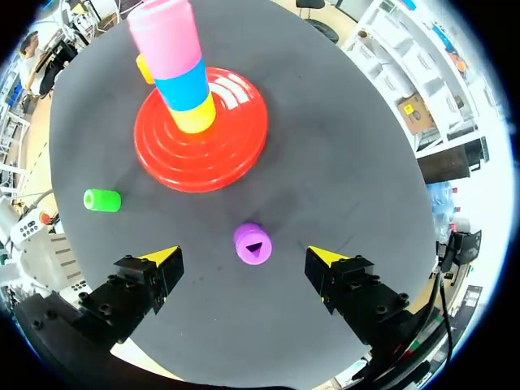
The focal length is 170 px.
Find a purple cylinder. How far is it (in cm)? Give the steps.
Position in the image: (253, 245)
Endpoints: (239, 257), (264, 231)
Span in the image = √((264 - 239)² + (257 - 231)²) = 36 px
Actual span ≈ 3.1 cm
Depth = focal length × actual span / span in the image = 170 × 3.1 / 36 = 14.6 cm
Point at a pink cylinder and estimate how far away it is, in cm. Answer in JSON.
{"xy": [172, 53], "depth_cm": 7.0}
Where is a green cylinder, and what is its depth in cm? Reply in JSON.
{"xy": [106, 201], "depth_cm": 15.2}
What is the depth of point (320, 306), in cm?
18.8
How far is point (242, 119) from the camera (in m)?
0.183
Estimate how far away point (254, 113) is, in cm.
18.5
